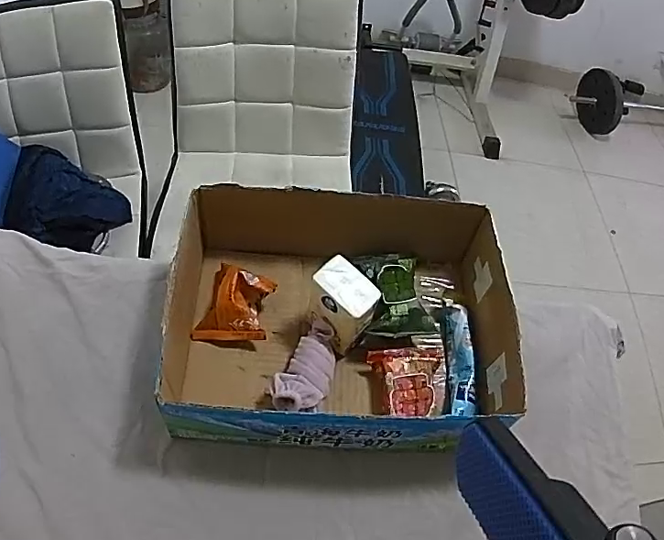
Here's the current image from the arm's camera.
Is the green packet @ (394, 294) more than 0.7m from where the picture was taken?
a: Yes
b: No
b
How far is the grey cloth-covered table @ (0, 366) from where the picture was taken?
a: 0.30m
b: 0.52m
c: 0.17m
b
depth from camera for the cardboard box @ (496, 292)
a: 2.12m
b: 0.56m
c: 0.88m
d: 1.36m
b
